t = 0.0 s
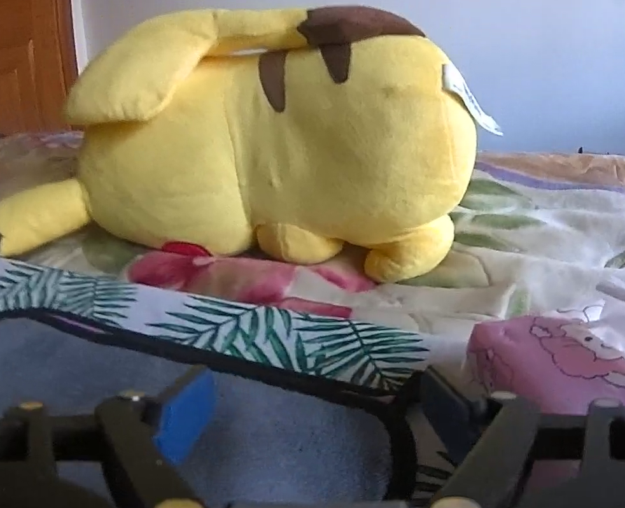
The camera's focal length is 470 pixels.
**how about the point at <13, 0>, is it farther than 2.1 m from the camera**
no

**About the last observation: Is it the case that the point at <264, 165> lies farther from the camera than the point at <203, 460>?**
yes

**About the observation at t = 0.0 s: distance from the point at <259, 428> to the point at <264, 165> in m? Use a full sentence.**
The real-world distance between the point at <259, 428> and the point at <264, 165> is approximately 0.217 m.

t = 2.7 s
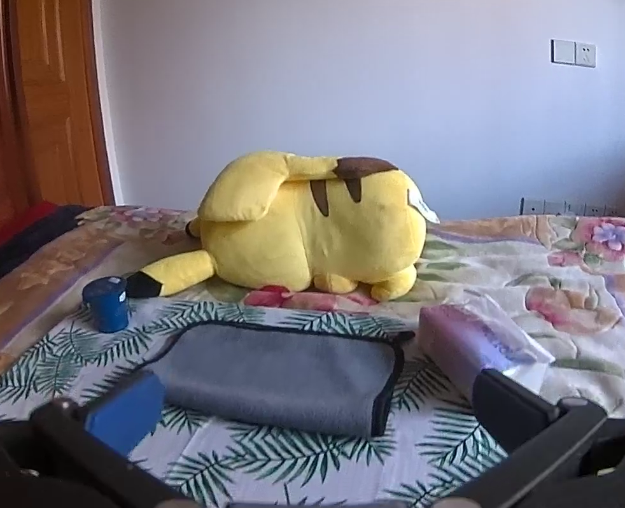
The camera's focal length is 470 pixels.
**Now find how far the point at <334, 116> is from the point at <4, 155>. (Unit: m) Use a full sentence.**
The real-world distance between the point at <4, 155> and the point at <334, 116> is approximately 1.094 m.

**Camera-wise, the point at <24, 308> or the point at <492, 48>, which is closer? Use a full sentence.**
Of the point at <24, 308> and the point at <492, 48>, the camera is closer to the point at <24, 308>.

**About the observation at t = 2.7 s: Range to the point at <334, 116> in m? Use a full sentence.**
Seen from the camera, the point at <334, 116> lies at a depth of 1.609 m.

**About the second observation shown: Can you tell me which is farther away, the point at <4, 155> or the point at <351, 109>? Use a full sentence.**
Of the point at <4, 155> and the point at <351, 109>, the one farther from the camera is the point at <351, 109>.

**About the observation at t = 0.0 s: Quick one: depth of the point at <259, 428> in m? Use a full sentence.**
The point at <259, 428> has a depth from the camera of 0.196 m.

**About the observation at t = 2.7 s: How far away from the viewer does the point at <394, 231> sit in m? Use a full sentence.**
The distance from the camera to the point at <394, 231> comes out to 0.675 m.

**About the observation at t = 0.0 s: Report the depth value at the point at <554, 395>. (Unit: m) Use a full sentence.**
In camera coordinates, the point at <554, 395> has a depth of 0.143 m.

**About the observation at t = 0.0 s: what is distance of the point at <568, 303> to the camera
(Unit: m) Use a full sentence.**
From the lens, the point at <568, 303> is about 0.306 m away.

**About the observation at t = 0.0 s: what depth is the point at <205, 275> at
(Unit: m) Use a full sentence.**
The range from the camera to the point at <205, 275> is 0.352 m.

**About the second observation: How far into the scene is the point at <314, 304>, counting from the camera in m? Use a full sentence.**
The picture puts the point at <314, 304> at a depth of 0.686 m.

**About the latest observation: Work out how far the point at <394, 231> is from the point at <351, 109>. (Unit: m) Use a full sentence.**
The 3D distance between the point at <394, 231> and the point at <351, 109> comes to 1.023 m.

